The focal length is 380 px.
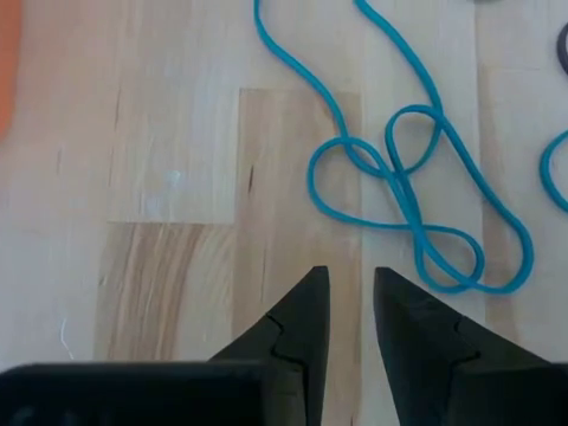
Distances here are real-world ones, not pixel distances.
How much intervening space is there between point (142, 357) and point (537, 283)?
13.7cm

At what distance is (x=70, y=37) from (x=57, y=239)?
0.070m

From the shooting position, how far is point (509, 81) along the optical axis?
0.444 feet

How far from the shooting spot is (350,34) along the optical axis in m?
0.138

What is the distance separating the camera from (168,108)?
136 mm

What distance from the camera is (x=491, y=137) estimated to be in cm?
13.3

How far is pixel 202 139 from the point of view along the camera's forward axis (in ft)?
0.443

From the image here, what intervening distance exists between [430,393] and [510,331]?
8.3 centimetres

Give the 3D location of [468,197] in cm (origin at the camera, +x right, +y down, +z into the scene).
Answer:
(6.6, -0.6, 13.1)

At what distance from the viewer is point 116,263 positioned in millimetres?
131

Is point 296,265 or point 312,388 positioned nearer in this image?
point 312,388

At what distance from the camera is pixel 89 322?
0.424ft

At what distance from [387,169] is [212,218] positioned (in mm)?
61

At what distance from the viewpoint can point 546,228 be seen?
12.9cm

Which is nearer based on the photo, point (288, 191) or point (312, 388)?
point (312, 388)

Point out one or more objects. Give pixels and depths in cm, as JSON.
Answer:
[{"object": "table", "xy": [173, 154], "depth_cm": 13.5}]

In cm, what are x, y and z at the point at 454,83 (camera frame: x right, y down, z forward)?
(6.3, -4.8, 13.6)
